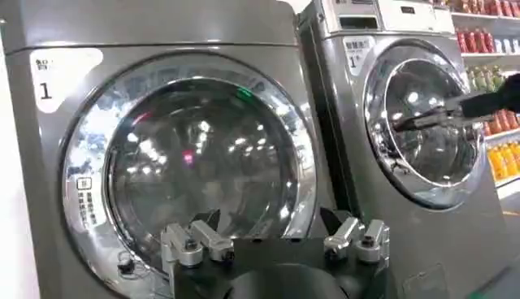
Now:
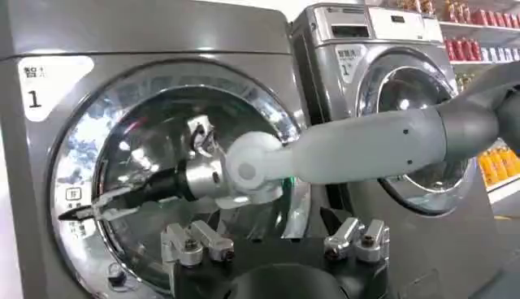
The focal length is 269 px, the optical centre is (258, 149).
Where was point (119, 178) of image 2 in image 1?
[127, 169]
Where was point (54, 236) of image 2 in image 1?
[66, 224]
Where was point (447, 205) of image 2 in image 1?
[454, 200]
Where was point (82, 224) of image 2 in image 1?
[93, 213]
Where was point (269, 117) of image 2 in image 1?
[276, 110]
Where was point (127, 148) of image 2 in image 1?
[135, 139]
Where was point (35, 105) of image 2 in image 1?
[46, 96]
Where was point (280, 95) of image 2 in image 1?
[287, 88]
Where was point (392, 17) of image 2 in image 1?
[402, 8]
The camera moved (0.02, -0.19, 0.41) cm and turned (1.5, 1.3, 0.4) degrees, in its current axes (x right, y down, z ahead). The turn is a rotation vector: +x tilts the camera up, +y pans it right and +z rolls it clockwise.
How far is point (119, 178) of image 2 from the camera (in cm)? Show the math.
In image 1: (127, 169)
Lens distortion: small
Without the rotation = (127, 169) rotated by (-1.5, -1.3, -0.4) degrees = (119, 177)
Parallax in y = 177 − 178 = -1 px, too small to triangulate
Depth ≈ 54.2 cm
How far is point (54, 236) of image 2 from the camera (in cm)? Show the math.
In image 1: (66, 224)
Lens distortion: small
Without the rotation = (66, 224) rotated by (-1.5, -1.3, -0.4) degrees = (56, 234)
Parallax in x = 56 − 54 = 2 px, too small to triangulate
Depth ≈ 47.0 cm
